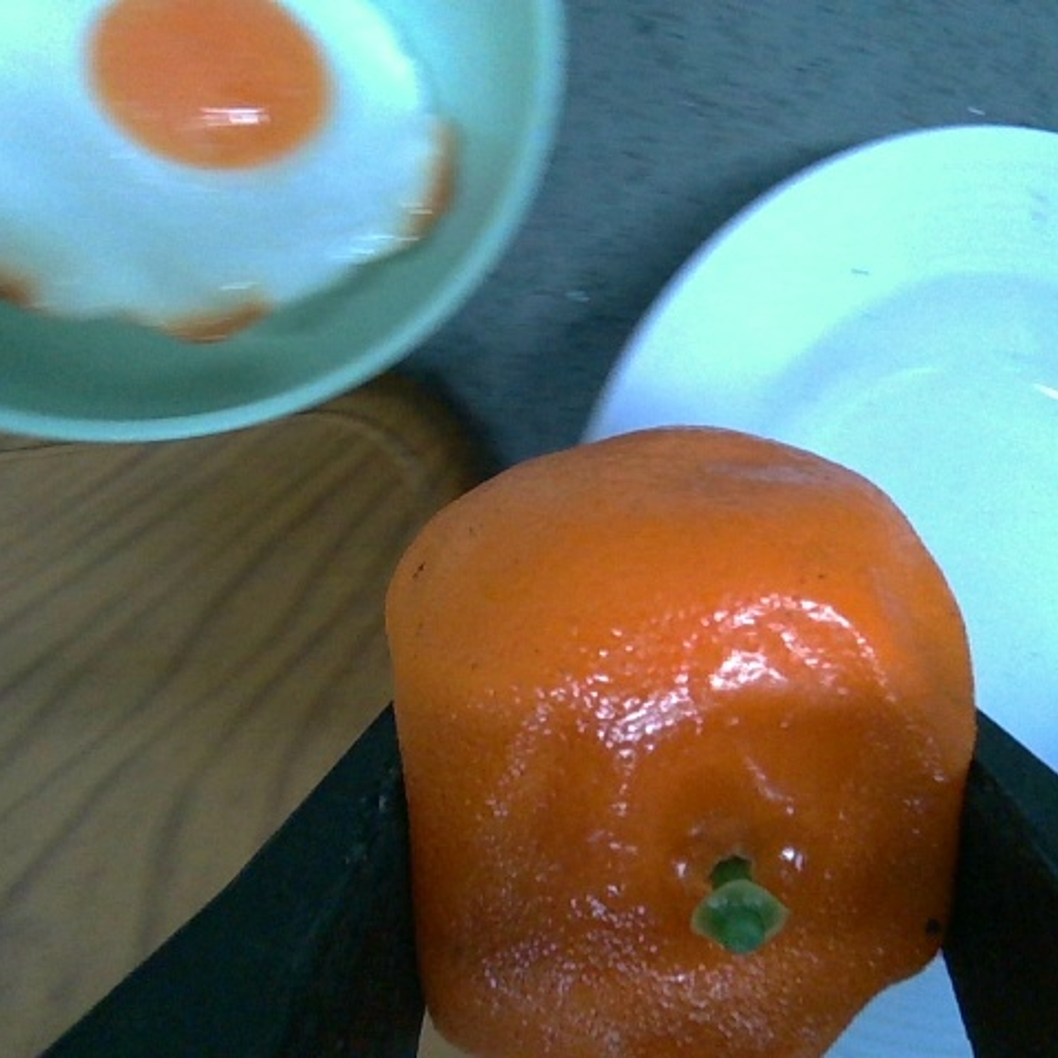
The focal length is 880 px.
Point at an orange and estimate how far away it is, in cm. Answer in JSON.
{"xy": [679, 752], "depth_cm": 7.4}
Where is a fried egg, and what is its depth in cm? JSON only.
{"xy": [219, 131], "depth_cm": 15.6}
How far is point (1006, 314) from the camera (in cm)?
20.9
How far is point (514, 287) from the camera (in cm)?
19.7
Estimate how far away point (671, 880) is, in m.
0.07
